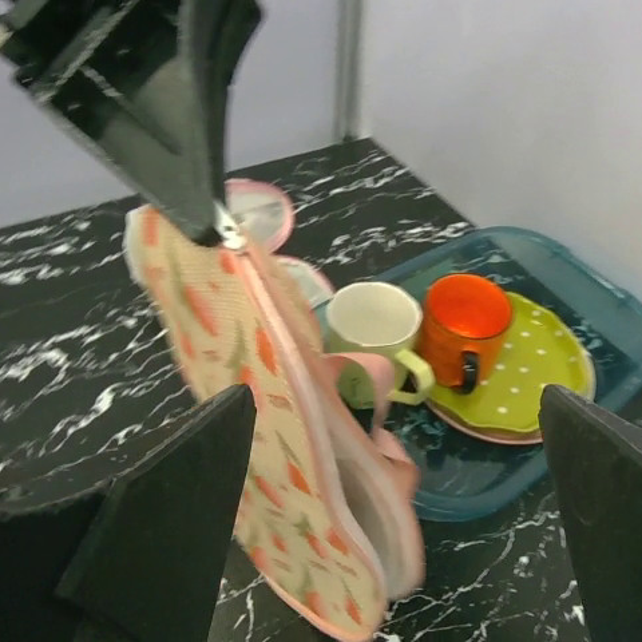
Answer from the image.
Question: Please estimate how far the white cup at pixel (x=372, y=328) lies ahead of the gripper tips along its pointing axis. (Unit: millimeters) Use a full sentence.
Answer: The gripper's remaining advance to be level with the white cup at pixel (x=372, y=328) is 212 mm.

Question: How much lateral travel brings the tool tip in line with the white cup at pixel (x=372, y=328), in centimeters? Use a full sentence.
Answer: The lateral offset of the white cup at pixel (x=372, y=328) from the gripper fingertips is 2.1 cm left.

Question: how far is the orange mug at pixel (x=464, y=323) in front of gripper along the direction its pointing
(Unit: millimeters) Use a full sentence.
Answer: Ignoring sideways offset, the orange mug at pixel (x=464, y=323) is ahead of the fingertips along the gripper's pointing direction by 246 mm.

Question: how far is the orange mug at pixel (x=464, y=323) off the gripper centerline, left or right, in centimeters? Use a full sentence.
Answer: The lateral move that lines the hand up with the orange mug at pixel (x=464, y=323) is 6.5 cm right.

